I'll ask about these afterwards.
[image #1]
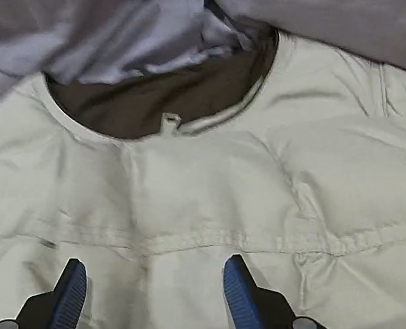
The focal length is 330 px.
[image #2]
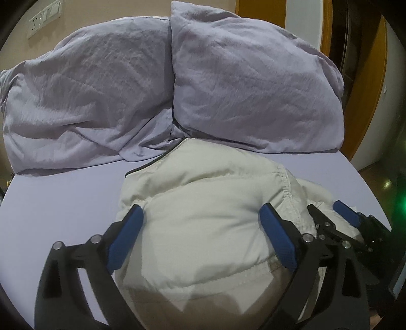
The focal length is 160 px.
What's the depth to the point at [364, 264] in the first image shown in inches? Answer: About 6.4 in
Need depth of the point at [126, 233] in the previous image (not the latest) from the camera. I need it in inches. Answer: About 7.7 in
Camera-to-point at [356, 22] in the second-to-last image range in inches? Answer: About 8.4 in
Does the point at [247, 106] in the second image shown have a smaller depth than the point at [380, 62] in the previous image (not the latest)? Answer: No
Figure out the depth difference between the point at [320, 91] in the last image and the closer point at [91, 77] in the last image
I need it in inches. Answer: About 3.0 in
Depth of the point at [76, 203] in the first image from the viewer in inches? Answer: About 8.2 in
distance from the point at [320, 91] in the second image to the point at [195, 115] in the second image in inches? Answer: About 13.4 in
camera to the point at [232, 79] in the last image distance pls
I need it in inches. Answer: About 10.4 in
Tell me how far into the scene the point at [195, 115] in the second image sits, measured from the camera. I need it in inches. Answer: About 12.7 in
